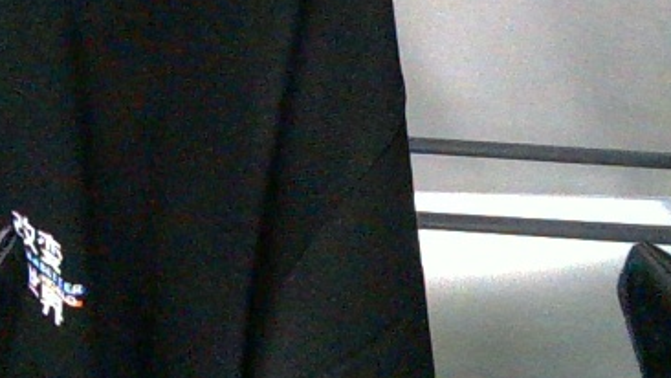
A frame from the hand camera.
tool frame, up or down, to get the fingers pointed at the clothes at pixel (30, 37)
down
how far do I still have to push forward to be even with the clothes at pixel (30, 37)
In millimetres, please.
141
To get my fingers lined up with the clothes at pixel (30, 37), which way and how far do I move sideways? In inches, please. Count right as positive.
-3.2
